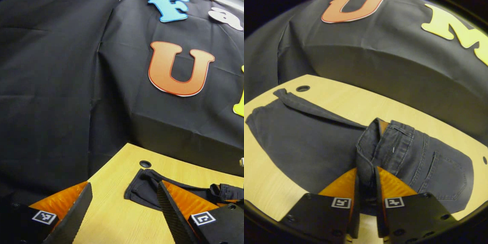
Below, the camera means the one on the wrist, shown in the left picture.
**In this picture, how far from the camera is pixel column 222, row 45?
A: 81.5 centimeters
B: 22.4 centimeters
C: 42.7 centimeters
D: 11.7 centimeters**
C

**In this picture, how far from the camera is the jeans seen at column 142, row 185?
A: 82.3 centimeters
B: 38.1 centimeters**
B

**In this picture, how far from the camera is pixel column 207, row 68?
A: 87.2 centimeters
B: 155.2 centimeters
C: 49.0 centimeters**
C

